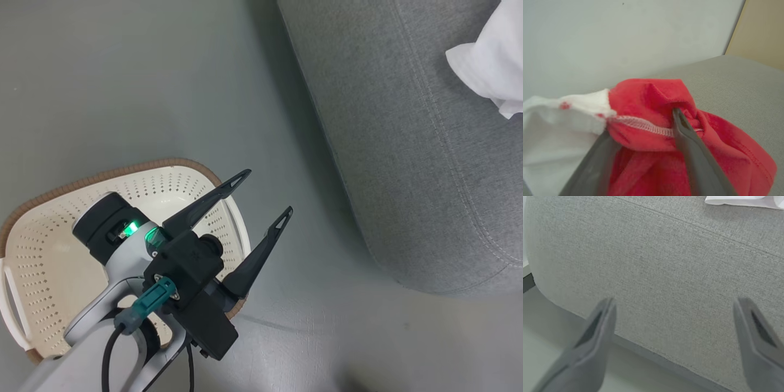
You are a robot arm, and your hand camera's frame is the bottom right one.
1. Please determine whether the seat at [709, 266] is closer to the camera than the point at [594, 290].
Yep.
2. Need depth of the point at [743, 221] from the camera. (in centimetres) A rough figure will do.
33 centimetres.
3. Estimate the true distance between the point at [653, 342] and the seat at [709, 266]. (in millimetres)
151 millimetres.
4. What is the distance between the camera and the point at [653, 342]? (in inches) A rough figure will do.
17 inches.
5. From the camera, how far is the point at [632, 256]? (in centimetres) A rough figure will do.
37 centimetres.
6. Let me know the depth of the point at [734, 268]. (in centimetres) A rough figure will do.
33 centimetres.
